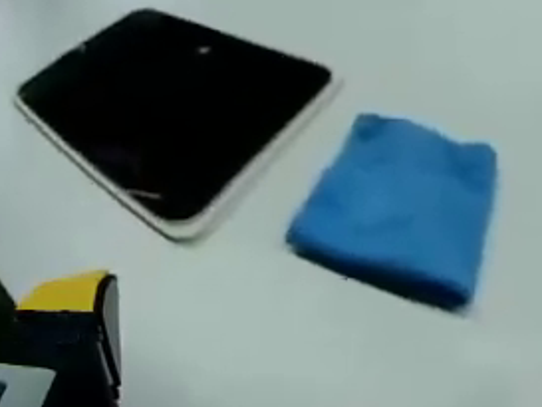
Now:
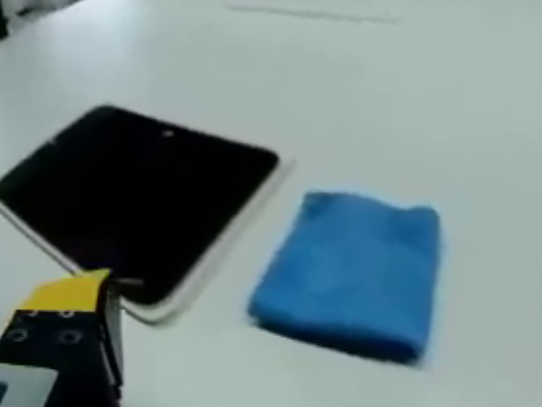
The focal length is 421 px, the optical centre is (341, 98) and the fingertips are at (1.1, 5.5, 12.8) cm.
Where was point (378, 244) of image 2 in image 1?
[430, 177]
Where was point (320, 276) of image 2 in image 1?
[368, 206]
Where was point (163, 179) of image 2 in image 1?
[204, 88]
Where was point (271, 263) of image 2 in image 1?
[315, 186]
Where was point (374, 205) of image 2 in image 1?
[429, 135]
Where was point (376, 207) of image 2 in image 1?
[431, 137]
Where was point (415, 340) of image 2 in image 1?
[463, 285]
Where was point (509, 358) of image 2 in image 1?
out of view
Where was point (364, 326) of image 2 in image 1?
[410, 264]
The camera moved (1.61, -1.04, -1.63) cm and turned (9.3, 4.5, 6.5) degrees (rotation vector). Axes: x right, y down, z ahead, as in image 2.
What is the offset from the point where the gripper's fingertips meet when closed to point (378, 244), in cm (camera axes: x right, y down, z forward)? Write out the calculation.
Same point in image 1: (430, 177)
Lens distortion: small
With the camera's turn undone = (430, 177) rotated by (-9.3, -4.5, -6.5) degrees = (412, 240)
Parallax in x = 412 - 378 = 34 px
Pixels from centre = 412 - 341 = 71 px
Depth = (focal length * move right - pixels from centre * move ahead) / parallax = (421 * 1.61 - 71 * (-1.63)) / 34 = (677.81 - (-115.73)) / 34 = 793.54 / 34 = 23.3 cm
Right of the camera ~ 2.1 cm
Down from the camera ~ 8.5 cm
Offset = (right, down, depth) - fingertips = (2.1, 8.5, 23.3) - (1.1, 5.5, 12.8) = (1.0, 3.0, 10.5) cm
Between the fingers? no
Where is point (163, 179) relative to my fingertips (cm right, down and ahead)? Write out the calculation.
Same point in image 1: (204, 88)
Lens distortion: too large to triangulate
Depth by eye ~ 28.6 cm
Right of the camera ~ -13.1 cm
Down from the camera ~ 6.0 cm
Offset = (right, down, depth) - fingertips = (-13.1, 6.0, 28.6) - (1.1, 5.5, 12.8) = (-14.2, 0.5, 15.8) cm
Between the fingers? no
